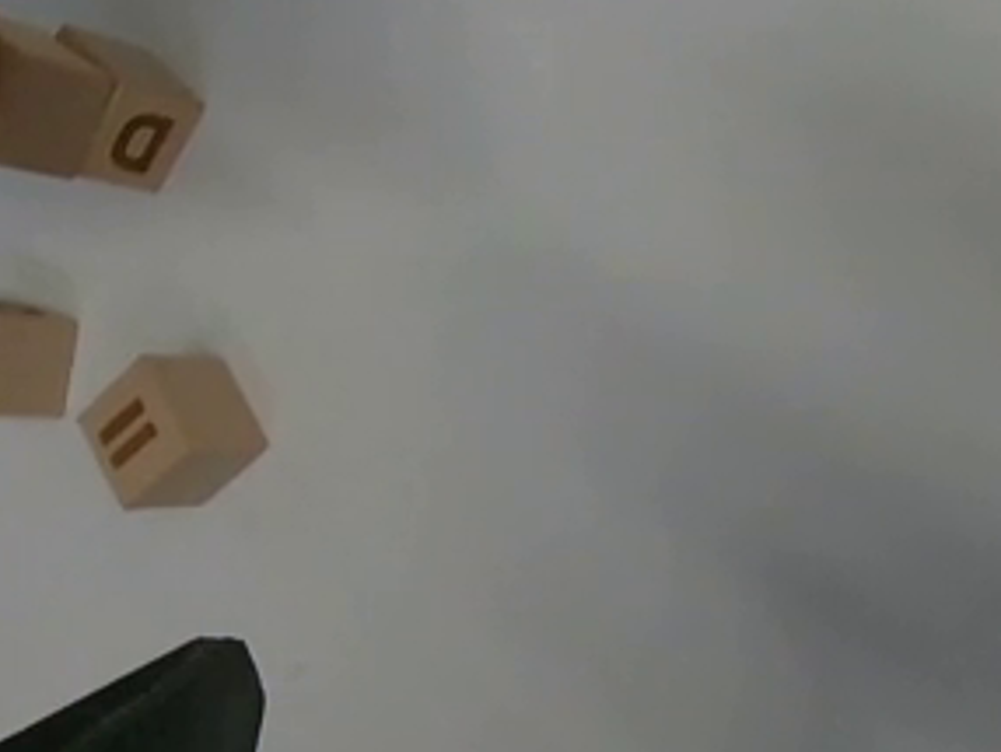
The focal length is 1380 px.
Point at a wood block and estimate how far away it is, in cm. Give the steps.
Location: (176, 428)
Opposite edges: (137, 360), (206, 498)
Span in pixels = sqrt((206 - 137)^2 + (498 - 360)^2) = 154 px
Real span: about 4.1 cm
Distance = focal length * real span / span in pixels = 1380 * 4.1 / 154 = 36.7 cm
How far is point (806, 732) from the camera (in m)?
0.313
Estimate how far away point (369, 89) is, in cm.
35.7
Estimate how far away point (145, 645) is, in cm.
39.6
